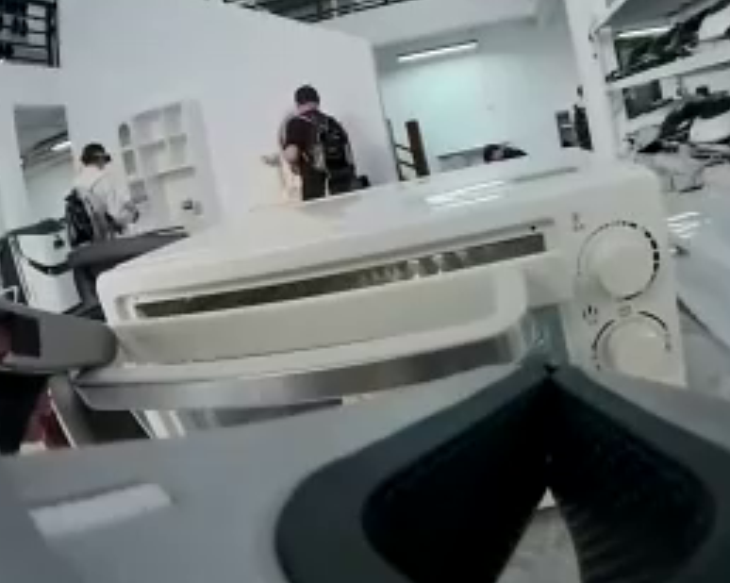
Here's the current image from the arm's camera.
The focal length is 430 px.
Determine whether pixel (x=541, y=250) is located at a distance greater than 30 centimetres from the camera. No.
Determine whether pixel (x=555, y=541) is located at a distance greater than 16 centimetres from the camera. Yes.
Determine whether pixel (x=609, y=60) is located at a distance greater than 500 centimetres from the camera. No.
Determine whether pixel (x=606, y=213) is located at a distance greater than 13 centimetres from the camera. Yes.
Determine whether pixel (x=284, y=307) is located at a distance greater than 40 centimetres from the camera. No.
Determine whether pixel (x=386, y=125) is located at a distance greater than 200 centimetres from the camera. Yes.
